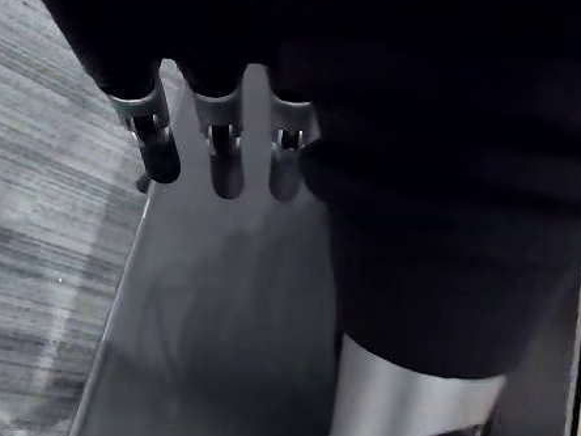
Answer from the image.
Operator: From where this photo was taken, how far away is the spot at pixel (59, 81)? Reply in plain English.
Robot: The z-distance from the camera to the spot at pixel (59, 81) is 23.1 in.
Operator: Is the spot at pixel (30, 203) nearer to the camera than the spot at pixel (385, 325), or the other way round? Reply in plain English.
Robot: Comparing how far the spot at pixel (385, 325) and the spot at pixel (30, 203) are from the camera, the nearer is the spot at pixel (385, 325).
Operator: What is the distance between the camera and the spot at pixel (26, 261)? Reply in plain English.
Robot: The depth of the spot at pixel (26, 261) is 21.8 in.
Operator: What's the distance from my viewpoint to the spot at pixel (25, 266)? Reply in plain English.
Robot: The depth of the spot at pixel (25, 266) is 21.7 in.
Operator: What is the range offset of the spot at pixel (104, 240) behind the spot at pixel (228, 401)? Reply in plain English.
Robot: Relative to the spot at pixel (228, 401), the spot at pixel (104, 240) is further back by 16.9 in.
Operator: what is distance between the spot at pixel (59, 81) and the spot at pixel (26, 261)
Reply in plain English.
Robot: The distance separating the spot at pixel (59, 81) and the spot at pixel (26, 261) is roughly 10.1 in.
